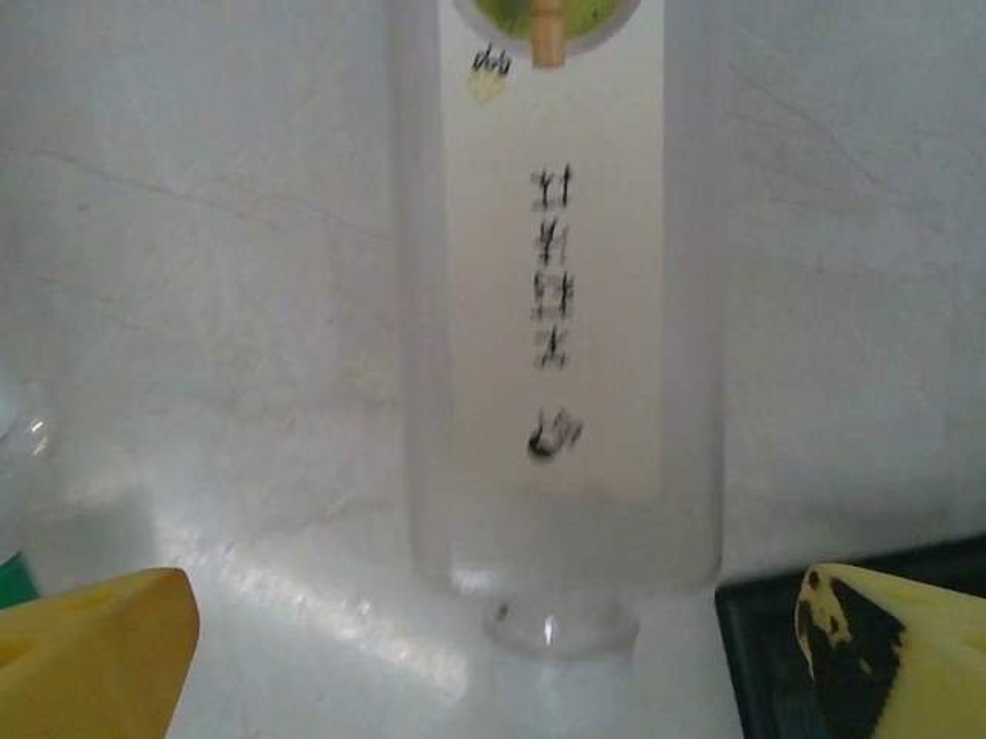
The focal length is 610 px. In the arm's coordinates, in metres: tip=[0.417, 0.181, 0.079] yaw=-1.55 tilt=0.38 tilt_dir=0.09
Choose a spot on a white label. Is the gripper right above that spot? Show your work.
White label: pixel (555, 308)
Spot straight below the gripper: (497, 574)
Gap right in the picture ≈ 0.010 m
Gap up in the picture ≈ 0.044 m
Picture right, in the arm's axes = (cos(yaw), sin(yaw)) = (cos(-1.55), sin(-1.55)) = (0.021, -1.000)
Picture up, in the arm's axes = (-sin(yaw), cos(yaw)) = (1.000, 0.021)
Move = gap right × picture right + gap up × picture up = 0.010 × (0.021, -1.000) + 0.044 × (1.000, 0.021) = (0.044, -0.009) m
Goal = tip + move = (0.417, 0.181) + (0.044, -0.009) = (0.461, 0.172) m
Distance to move = √(0.044² + (-0.009)²) = 0.045 m
Lined up (within 0.02 m)? 0.045 ≥ 0.02, so no
